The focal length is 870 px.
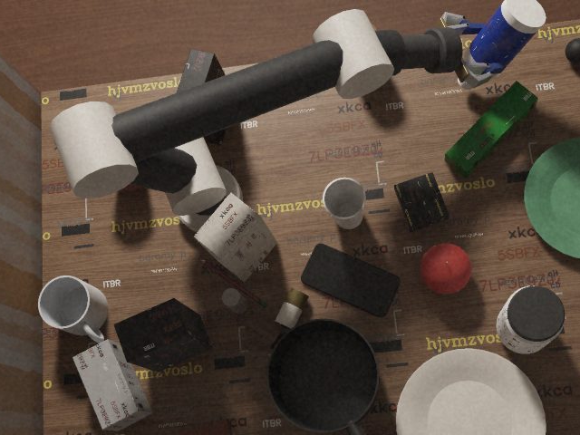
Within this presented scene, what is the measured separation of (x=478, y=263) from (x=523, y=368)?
0.592 feet

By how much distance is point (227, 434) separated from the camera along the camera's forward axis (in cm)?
137.1

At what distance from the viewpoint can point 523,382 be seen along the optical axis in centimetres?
133.1

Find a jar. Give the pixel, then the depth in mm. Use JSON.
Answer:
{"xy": [530, 319], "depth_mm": 1228}

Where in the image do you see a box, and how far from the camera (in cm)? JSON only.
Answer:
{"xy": [111, 386], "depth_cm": 135.7}

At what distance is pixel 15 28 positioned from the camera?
2585mm

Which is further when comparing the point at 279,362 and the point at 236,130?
the point at 236,130

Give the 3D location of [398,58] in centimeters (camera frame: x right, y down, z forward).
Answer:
(15.9, -23.3, 126.8)

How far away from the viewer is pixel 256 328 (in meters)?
1.385

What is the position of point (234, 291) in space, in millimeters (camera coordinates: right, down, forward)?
(-88, 117, 1375)

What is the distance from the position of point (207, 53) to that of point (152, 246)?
34.8 centimetres

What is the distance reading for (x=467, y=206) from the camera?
1.436 metres

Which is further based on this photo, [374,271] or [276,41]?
[276,41]

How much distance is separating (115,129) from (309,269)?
44.8 centimetres

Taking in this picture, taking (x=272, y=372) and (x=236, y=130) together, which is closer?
(x=272, y=372)

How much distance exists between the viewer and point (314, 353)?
140.2cm

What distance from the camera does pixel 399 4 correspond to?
8.002ft

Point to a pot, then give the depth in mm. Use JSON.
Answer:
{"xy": [323, 376], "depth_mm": 1391}

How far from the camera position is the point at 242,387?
1.408 meters

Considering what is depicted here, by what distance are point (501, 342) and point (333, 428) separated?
0.299m
